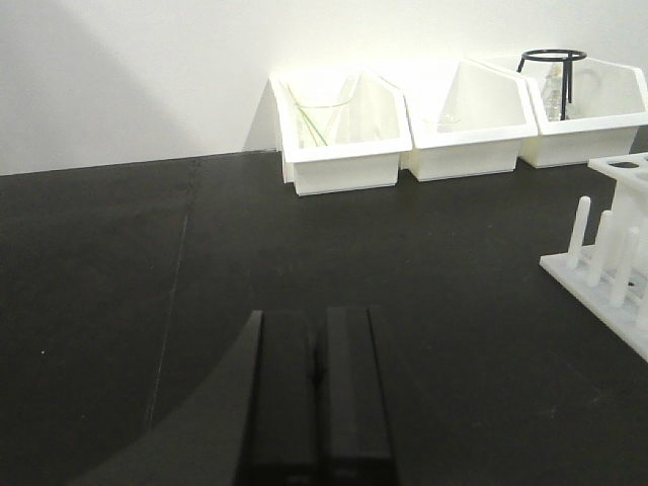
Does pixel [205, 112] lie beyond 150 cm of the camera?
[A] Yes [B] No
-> [B]
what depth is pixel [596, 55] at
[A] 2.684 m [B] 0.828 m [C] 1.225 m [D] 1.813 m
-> [B]
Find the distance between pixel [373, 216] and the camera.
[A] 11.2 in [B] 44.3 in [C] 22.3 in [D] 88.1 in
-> [C]
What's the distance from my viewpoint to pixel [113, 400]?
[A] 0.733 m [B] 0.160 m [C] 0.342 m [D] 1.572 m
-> [C]
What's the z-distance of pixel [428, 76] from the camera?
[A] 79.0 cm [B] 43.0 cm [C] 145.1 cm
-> [A]
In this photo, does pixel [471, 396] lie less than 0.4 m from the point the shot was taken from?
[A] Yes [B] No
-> [A]
